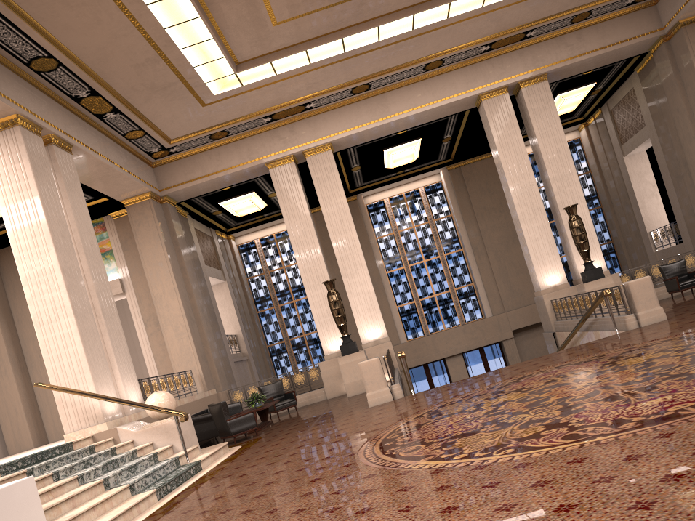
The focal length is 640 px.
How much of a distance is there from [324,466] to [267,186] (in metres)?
14.1

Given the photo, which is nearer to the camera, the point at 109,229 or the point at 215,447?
the point at 215,447

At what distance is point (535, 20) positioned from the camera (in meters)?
16.0

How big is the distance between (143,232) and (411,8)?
8.32 meters

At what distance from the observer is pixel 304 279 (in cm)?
1674

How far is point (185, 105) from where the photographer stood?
578 inches

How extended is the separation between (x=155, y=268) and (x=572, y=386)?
12.0 metres

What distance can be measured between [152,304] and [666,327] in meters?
12.4

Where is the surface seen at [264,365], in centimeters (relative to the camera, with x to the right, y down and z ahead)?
(-304, 381, 2312)

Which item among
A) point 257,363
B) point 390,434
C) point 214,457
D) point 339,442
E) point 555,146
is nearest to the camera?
point 390,434

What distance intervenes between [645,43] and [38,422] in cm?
1857

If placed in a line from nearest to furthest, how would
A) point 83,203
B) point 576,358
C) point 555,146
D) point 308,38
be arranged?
point 576,358 → point 83,203 → point 308,38 → point 555,146

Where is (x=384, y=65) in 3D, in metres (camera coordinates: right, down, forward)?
(0.90, -4.62, 15.86)

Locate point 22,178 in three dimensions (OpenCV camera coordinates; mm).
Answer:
(-5326, -1332, 10749)

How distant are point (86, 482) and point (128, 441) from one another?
2.21 meters

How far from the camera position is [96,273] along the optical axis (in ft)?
38.8

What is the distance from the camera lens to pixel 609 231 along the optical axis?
23559mm

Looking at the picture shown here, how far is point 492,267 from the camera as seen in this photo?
23.1 meters

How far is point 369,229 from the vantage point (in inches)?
930

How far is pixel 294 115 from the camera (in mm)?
16972

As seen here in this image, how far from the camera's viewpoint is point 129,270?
1710cm

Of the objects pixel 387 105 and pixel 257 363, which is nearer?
pixel 387 105
